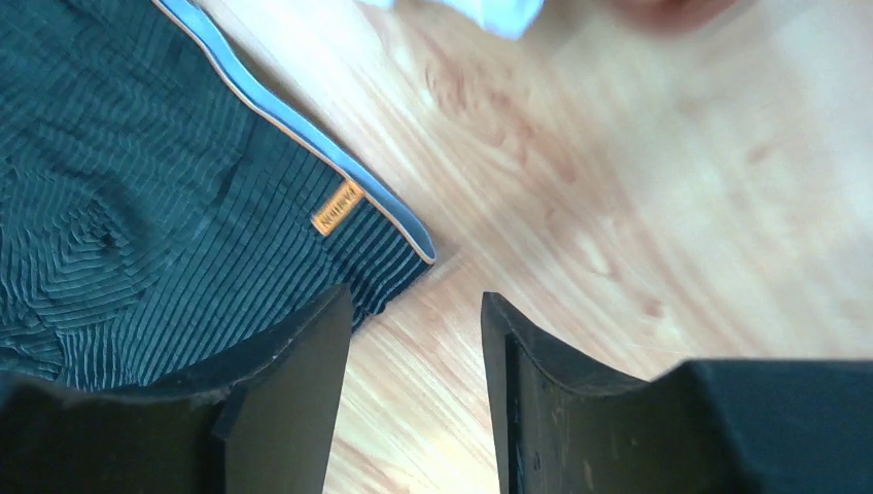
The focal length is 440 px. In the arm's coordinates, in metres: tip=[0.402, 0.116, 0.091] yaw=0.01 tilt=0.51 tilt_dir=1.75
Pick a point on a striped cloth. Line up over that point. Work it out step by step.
Striped cloth: pixel (165, 252)
Where the gripper would land: (436, 224)
Gap right in the image ≈ -0.152 m
Gap up in the image ≈ -0.020 m
Image right, in the arm's axes = (cos(yaw), sin(yaw)) = (cos(0.01), sin(0.01)) = (1.000, 0.010)
Image up, in the arm's axes = (-sin(yaw), cos(yaw)) = (-0.010, 1.000)
Move = gap right * image right + gap up * image up = -0.152 * (1.000, 0.010) + (-0.020) * (-0.010, 1.000) = (-0.152, -0.022) m
Target = tip + move = (0.402, 0.116) + (-0.152, -0.022) = (0.250, 0.094) m
Distance to move = sqrt((-0.152)^2 + (-0.022)^2) = 0.154 m
Lined up before moving (within 0.02 m)? 0.154 >= 0.02, so no
